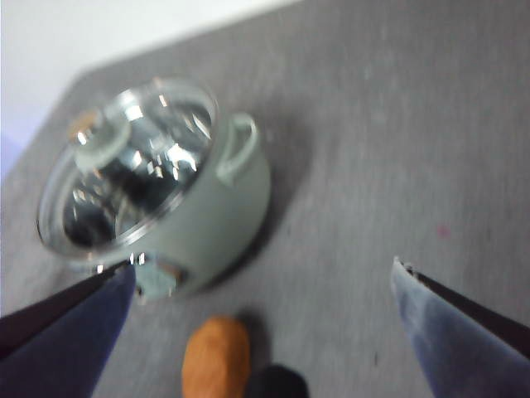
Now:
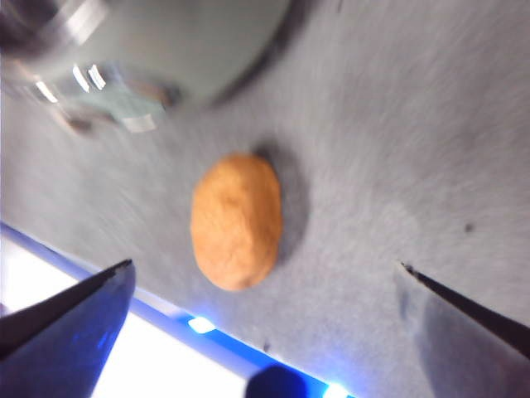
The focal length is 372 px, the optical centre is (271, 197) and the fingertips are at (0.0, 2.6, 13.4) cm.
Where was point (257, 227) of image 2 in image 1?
[231, 363]
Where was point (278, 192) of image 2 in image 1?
[249, 345]
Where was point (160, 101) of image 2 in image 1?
[175, 279]
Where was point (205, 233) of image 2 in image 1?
[193, 370]
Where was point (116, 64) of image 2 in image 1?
[155, 253]
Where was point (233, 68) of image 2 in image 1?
[221, 263]
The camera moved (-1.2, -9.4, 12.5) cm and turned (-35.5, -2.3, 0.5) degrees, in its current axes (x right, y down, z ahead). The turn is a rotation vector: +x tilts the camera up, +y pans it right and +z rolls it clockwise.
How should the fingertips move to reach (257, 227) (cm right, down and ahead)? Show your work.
Match in image 1: (231, 363)
Lens distortion: small
With the camera's turn undone = (231, 363) rotated by (35.5, 2.3, -0.5) degrees = (249, 122)
Parallax in y = 122 - 227 = -105 px
Pixels from centre = 122 - 197 = -75 px
Depth = (focal length * move down - pixels from centre * move ahead) / parallax = (372 * (-9.4) - (-75) * 12.5) / (-105) = (-3496.8 - (-937.5)) / (-105) = -2559.3 / (-105) = 24.4 cm
Right of the camera = (x - centre x) * depth / focal length = (257 - 271) * 24.4 / 372 = -0.9 cm
Down from the camera = (y - centre y) * depth / focal length = (227 - 197) * 24.4 / 372 = 2.0 cm
Offset = (right, down, depth) - fingertips = (-0.9, 2.0, 24.4) - (0.0, 2.6, 13.4) = (-0.9, -0.6, 11.0) cm
Between the fingers? no
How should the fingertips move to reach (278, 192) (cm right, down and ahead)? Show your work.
Match in image 1: (249, 345)
Lens distortion: small
With the camera's turn undone = (249, 345) rotated by (35.5, 2.3, -0.5) degrees = (265, 106)
Parallax in y = 106 - 192 = -86 px
Pixels from centre = 106 - 197 = -91 px
Depth = (focal length * move down - pixels from centre * move ahead) / parallax = (372 * (-9.4) - (-91) * 12.5) / (-86) = (-3496.8 - (-1137.5)) / (-86) = -2359.3 / (-86) = 27.4 cm
Right of the camera = (x - centre x) * depth / focal length = (278 - 271) * 27.4 / 372 = 0.5 cm
Down from the camera = (y - centre y) * depth / focal length = (192 - 197) * 27.4 / 372 = -0.4 cm
Offset = (right, down, depth) - fingertips = (0.5, -0.4, 27.4) - (0.0, 2.6, 13.4) = (0.5, -3.0, 14.0) cm
Between the fingers? no
